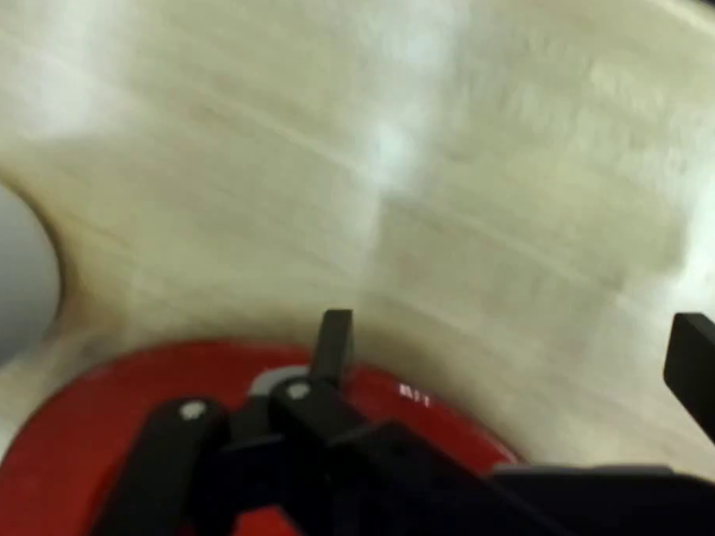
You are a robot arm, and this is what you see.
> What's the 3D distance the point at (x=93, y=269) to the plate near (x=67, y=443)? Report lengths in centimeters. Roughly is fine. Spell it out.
seven centimetres
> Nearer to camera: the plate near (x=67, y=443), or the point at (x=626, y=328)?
the point at (x=626, y=328)
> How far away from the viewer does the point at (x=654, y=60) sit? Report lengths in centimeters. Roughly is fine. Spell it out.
sixteen centimetres
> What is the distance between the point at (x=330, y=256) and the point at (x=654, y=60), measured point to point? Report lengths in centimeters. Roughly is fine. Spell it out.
twelve centimetres
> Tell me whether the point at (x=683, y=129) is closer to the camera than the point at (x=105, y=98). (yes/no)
yes
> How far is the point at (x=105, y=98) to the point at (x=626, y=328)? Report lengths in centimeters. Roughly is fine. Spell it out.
twenty centimetres
